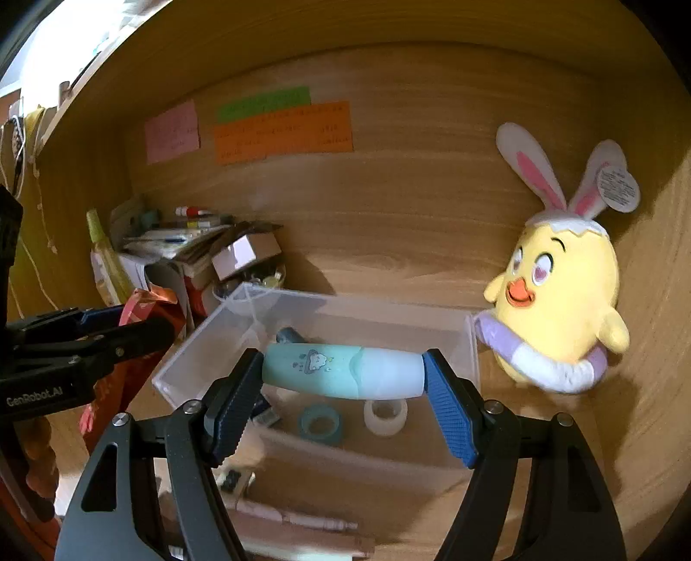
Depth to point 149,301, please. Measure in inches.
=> 5.2 inches.
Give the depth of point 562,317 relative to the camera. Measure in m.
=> 0.166 meters.
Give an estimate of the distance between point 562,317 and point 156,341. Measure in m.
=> 0.293 meters.
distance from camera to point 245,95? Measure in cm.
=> 27.7 centimeters.
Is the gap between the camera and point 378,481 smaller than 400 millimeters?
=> Yep.
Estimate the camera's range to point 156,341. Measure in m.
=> 0.120 meters.
